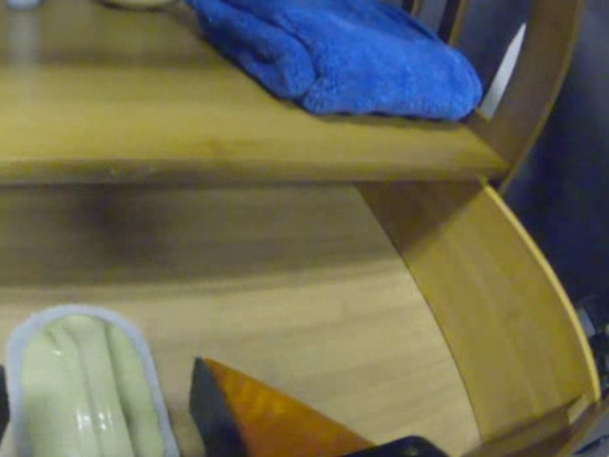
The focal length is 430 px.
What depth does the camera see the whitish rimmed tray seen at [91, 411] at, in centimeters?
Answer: 16.5 centimeters.
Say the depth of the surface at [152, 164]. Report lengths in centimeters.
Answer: 15.6 centimeters.
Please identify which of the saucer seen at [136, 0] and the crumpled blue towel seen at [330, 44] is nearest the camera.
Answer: The crumpled blue towel.
